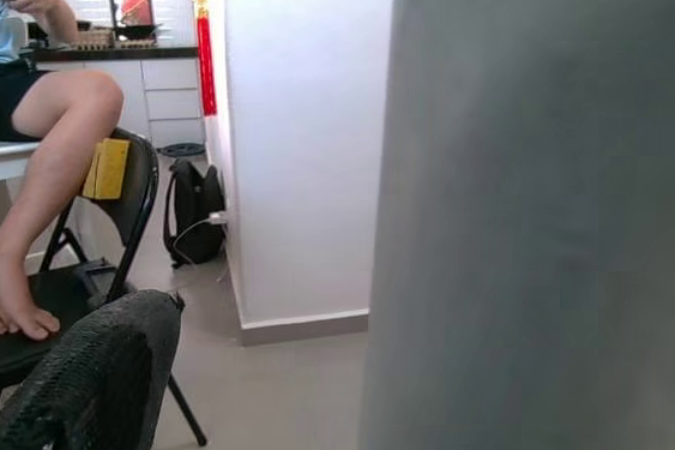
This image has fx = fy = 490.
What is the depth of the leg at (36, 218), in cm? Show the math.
Real size ~ 47.2 cm
Edge pixels: (9, 313), (78, 74)
Size in the image = sqrt((78 - 9)**2 + (313 - 74)**2) = 249 px
Distance from the camera = focal length * real size / size in the image = 490 * 47.2 / 249 = 92.9 cm
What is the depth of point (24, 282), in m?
0.85
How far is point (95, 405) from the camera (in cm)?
6.7
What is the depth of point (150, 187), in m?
0.83
